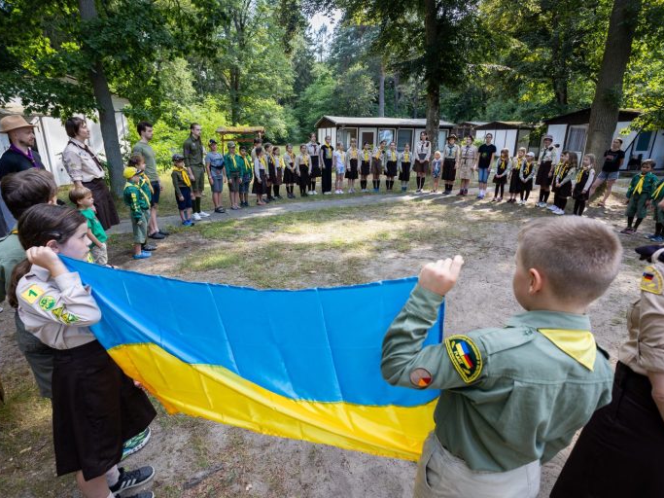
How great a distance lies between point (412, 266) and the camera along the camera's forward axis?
6.38 m

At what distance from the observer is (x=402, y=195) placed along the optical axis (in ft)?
43.8

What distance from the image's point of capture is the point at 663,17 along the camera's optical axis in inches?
381

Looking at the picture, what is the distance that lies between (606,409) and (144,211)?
6.72 meters

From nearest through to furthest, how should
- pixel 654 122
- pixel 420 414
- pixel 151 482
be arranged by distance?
1. pixel 420 414
2. pixel 151 482
3. pixel 654 122

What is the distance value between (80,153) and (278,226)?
14.7ft

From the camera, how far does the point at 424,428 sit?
1.80m

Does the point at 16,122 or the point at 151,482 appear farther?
the point at 16,122

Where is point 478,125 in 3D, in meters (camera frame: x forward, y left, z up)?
(29.20, -11.36, 9.52)

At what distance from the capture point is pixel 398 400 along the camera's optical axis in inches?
70.2

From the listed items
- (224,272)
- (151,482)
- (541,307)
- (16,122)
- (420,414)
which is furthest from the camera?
(224,272)

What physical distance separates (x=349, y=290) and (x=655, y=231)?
31.7 ft

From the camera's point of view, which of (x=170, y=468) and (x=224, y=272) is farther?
(x=224, y=272)

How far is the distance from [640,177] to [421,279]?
994 cm

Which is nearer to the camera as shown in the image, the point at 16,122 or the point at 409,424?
the point at 409,424

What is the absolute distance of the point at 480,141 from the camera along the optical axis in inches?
1104

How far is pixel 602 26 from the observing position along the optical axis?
13958 mm

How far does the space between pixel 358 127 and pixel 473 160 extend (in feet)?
50.4

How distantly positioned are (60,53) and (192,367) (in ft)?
31.4

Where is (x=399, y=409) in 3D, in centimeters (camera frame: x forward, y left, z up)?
(180, -32, -77)

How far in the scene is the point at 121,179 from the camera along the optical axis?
34.1 feet

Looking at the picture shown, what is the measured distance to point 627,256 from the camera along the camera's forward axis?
708cm

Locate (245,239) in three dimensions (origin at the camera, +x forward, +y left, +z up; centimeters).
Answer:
(787, 181, 19)
